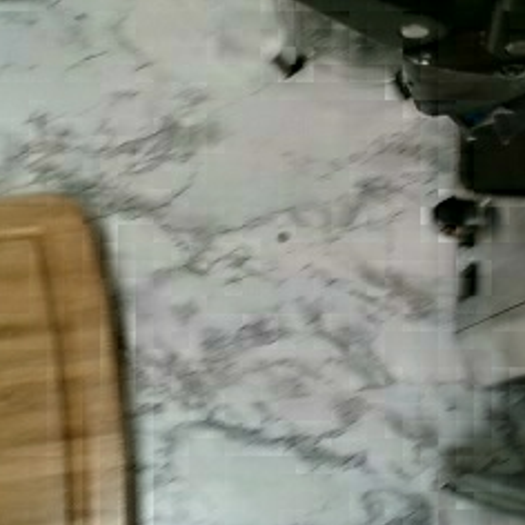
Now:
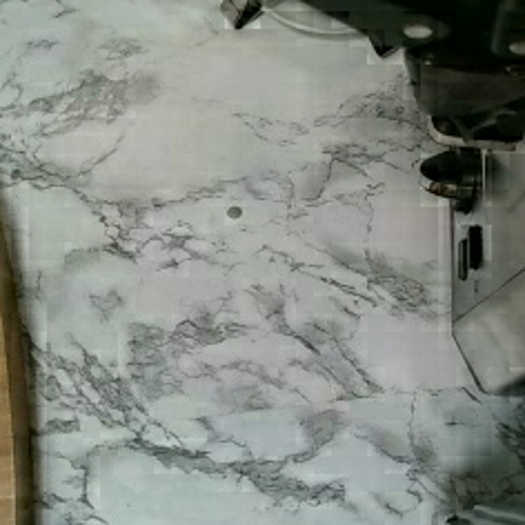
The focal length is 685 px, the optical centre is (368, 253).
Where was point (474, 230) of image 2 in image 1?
[472, 267]
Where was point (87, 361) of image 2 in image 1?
[169, 359]
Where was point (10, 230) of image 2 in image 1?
[106, 253]
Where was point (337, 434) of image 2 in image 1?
[361, 416]
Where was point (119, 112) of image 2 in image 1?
[191, 153]
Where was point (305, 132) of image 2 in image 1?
[339, 168]
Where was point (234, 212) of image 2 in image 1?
[282, 237]
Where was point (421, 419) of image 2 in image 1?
[427, 405]
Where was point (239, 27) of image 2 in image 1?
[287, 78]
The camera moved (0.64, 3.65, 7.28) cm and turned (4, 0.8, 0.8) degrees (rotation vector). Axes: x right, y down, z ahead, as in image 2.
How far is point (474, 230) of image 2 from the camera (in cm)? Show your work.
Same point in image 1: (472, 267)
Lens distortion: small
Corrected for the turn = (472, 267) rotated by (-4, -0.8, -0.8) degrees = (463, 314)
Parallax in y = 314 - 230 = 84 px
Pixels from centre = 314 - 253 = 61 px
Depth = (focal length * move down - pixels from centre * move ahead) / parallax = (685 * 3.65 - 61 * 7.28) / 84 = (2500.25 - 444.08) / 84 = 2056.17 / 84 = 24.5 cm
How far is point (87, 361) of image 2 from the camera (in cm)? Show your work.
Same point in image 1: (169, 359)
Lens distortion: small
Corrected for the turn = (169, 359) rotated by (-4, -0.8, -0.8) degrees = (158, 412)
Parallax in x = 158 - 87 = 71 px
Pixels from centre = 158 - 368 = -210 px
Depth = (focal length * move right - pixels from centre * move ahead) / parallax = (685 * 0.64 - (-210) * 7.28) / 71 = (438.4 - (-1528.8)) / 71 = 1967.2 / 71 = 27.7 cm
